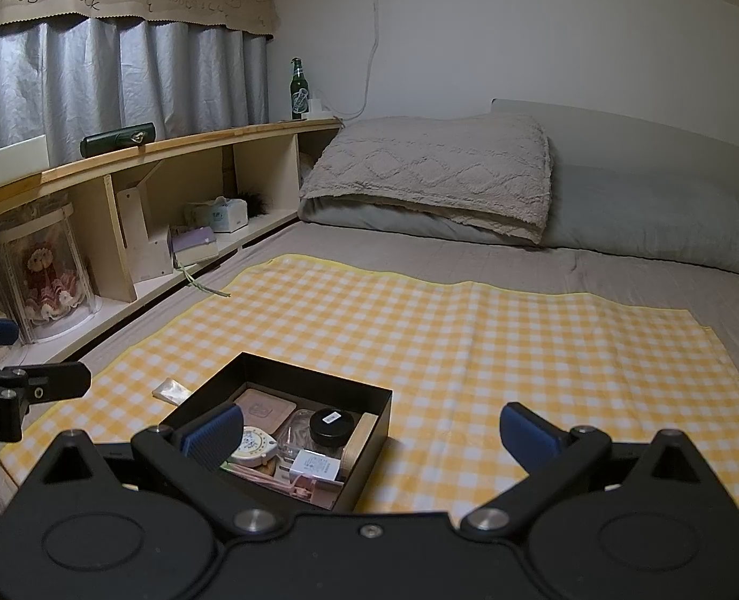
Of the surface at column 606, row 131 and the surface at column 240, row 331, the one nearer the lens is the surface at column 240, row 331.
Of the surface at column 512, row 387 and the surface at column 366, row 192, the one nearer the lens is the surface at column 512, row 387.
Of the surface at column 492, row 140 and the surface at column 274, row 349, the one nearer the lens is the surface at column 274, row 349.
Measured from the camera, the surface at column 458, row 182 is 40.0 inches away.
